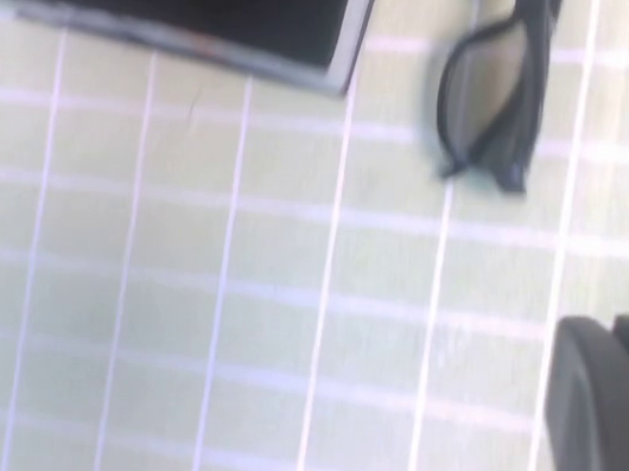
how far away is point (523,433) from the camera in this shot
(Unit: millimetres)
Approx. 295 mm.
Let me know the depth of point (404,204). (Unit: millimetres)
Approx. 312 mm.
Calculate the distance from point (523,433) to point (379,13). (Unit: millimetres)
Approx. 189 mm.
Would point (379,13) be more than 600 mm from the camera in this shot?
No.
Can you tell how far point (243,180) is from the camera? (Unit: millimetres)
Approx. 334 mm.
Point (10,174) or point (476,298): which one is nearer the camera?
Point (476,298).
Say the depth of point (205,125). (Unit: millimetres)
Approx. 340 mm.
Report the point-to-point distance between point (243,180) and point (476,298). (Unit: millimetres)
Approx. 118 mm.
